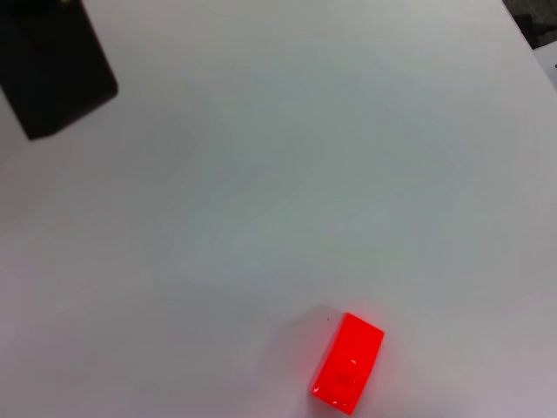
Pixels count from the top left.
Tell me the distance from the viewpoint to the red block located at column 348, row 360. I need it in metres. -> 0.185 meters
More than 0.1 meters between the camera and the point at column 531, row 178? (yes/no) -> yes
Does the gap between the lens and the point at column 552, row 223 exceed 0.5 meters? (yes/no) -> no
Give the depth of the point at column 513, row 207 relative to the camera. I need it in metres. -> 0.208 meters
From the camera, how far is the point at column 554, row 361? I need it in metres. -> 0.196 meters
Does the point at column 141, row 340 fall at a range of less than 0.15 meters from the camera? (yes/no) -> no
